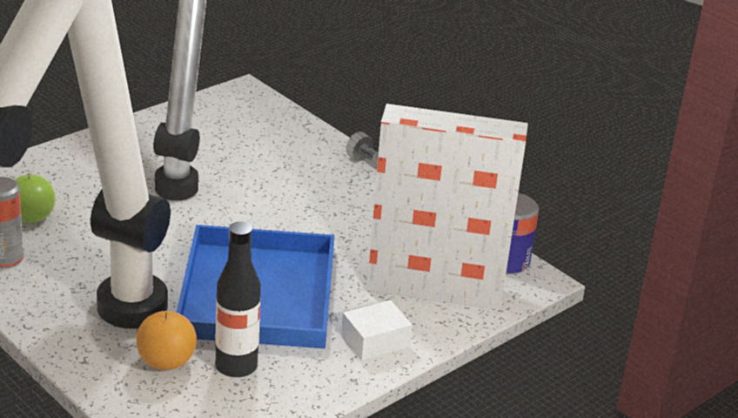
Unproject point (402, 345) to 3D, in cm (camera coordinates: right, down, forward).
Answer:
(4.8, 19.6, 212.3)

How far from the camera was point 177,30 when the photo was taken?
2.322 metres

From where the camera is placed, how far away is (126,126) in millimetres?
1924

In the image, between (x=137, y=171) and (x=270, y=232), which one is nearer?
(x=137, y=171)

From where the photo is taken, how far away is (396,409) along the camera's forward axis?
10.618ft

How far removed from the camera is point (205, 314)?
2158 millimetres

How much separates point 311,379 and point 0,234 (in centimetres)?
52.5

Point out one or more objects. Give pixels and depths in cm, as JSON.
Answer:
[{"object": "bolt", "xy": [361, 147], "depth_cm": 254.2}, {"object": "bottle", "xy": [238, 307], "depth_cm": 198.2}]

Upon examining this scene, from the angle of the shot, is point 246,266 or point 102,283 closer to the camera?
point 246,266

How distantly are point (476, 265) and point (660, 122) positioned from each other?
2.375m

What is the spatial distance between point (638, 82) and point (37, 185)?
8.957 ft

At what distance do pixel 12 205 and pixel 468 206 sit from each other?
0.670 m

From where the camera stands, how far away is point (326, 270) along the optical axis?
7.459 feet

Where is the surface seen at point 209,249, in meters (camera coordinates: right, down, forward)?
(-0.249, 0.063, 2.298)

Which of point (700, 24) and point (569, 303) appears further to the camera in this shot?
point (700, 24)

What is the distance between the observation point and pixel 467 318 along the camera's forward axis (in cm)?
220.2

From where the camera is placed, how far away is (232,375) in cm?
204.7

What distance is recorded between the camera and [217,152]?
8.362 ft
